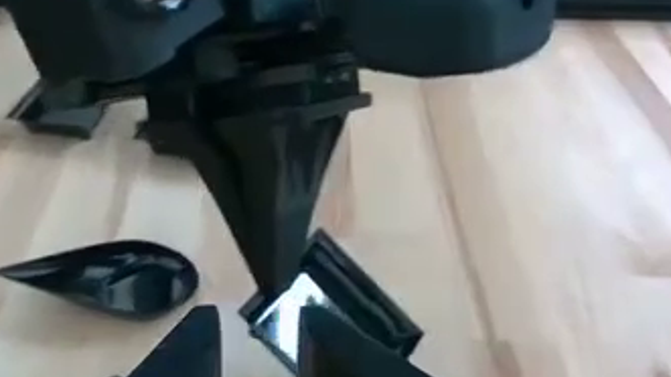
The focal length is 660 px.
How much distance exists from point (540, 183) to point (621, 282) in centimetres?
8.1

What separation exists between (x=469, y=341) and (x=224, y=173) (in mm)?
150

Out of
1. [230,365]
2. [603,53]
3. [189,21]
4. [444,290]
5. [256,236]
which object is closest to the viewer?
[189,21]

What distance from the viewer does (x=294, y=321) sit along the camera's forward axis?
246mm

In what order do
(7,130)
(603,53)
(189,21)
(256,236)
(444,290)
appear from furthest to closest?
(603,53), (7,130), (444,290), (256,236), (189,21)

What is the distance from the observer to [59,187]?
37.4 cm

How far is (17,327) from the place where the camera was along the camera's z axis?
0.292 meters

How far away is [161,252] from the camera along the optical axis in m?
0.326

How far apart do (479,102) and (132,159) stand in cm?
24.1

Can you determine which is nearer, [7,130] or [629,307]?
[629,307]

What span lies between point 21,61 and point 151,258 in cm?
26.0

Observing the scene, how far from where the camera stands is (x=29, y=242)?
337mm

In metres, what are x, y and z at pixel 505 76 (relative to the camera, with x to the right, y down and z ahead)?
(0.120, -0.081, 0.518)

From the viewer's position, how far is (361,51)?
0.187m

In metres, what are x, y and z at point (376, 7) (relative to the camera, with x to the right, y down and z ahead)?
(0.010, -0.048, 0.183)

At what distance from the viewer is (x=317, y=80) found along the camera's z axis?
21.7cm

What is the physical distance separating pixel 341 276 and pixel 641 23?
44.6 centimetres

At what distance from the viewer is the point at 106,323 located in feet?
0.985

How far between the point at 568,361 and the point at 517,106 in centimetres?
21.7

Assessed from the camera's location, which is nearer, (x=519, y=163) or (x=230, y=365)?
(x=230, y=365)

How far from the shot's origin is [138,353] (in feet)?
0.949

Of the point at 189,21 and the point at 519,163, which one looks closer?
the point at 189,21

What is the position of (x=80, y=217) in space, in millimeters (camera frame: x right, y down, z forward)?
(-144, 16, 356)
